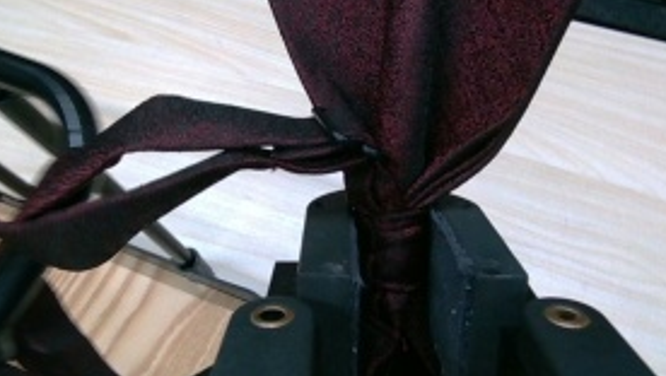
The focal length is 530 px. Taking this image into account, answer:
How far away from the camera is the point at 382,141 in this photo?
8.8 centimetres

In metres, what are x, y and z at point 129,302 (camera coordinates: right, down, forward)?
(-0.107, 0.060, 0.276)

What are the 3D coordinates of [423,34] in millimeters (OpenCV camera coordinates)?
(14, -24, 82)

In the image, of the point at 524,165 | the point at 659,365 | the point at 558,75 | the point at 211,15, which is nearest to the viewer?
the point at 659,365

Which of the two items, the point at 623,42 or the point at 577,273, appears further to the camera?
the point at 623,42

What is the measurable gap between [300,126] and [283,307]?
32mm

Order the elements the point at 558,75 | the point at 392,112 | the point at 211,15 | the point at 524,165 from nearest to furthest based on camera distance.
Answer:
1. the point at 392,112
2. the point at 524,165
3. the point at 558,75
4. the point at 211,15

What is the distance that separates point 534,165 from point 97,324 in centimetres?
25.9

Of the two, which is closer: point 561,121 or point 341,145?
point 341,145

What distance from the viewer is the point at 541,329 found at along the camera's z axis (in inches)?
2.61

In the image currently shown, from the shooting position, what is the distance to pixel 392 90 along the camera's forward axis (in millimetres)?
85

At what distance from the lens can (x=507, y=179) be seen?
306 millimetres

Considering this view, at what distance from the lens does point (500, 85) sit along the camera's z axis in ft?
0.28

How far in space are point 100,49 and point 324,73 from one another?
0.34 m

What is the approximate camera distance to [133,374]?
26.0 centimetres

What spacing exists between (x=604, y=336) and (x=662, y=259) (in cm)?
25.8

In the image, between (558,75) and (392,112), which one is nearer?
(392,112)

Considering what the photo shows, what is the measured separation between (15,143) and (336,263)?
13.22 inches

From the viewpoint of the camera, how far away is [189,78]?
35.5cm

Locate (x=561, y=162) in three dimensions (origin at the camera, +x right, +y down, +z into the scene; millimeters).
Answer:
(135, -15, 309)

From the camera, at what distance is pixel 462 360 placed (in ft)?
0.25

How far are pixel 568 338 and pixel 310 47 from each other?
2.35 inches

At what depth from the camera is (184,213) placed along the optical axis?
30.7 cm
